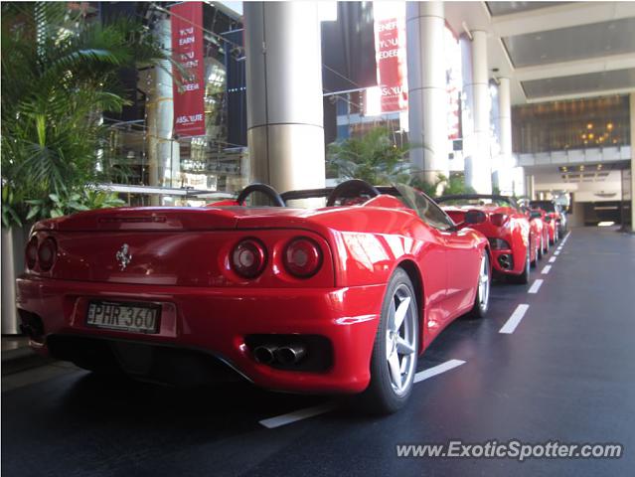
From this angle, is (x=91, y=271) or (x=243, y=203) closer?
(x=91, y=271)

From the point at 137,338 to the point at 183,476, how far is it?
611 millimetres

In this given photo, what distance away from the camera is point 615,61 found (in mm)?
28766

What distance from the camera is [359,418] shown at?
2668 mm

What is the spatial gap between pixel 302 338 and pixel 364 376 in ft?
1.10

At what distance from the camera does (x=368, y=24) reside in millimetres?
13805

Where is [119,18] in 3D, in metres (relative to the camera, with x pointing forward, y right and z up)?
(5.15, -1.88, 2.09)

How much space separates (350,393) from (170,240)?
3.40 feet

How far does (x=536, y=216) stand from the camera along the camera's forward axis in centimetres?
1002

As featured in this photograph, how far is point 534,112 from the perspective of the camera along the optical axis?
4209cm

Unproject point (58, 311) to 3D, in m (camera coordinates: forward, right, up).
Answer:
(2.58, -1.24, -0.35)

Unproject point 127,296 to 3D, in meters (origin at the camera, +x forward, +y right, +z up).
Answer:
(2.40, -0.84, -0.26)

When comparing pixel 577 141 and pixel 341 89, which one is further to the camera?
pixel 577 141

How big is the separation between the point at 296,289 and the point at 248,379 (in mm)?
442

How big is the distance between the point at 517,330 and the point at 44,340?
145 inches

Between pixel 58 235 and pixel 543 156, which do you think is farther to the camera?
pixel 543 156

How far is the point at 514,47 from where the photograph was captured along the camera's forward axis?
26.7 m

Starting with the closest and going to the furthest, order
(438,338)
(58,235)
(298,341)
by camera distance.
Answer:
(298,341) < (58,235) < (438,338)

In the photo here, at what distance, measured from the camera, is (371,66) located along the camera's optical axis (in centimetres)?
1318

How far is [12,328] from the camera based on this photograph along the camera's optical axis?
434cm

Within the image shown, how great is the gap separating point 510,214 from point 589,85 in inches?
1272

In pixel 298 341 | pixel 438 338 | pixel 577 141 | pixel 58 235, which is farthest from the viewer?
pixel 577 141

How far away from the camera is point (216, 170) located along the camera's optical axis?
1669 cm
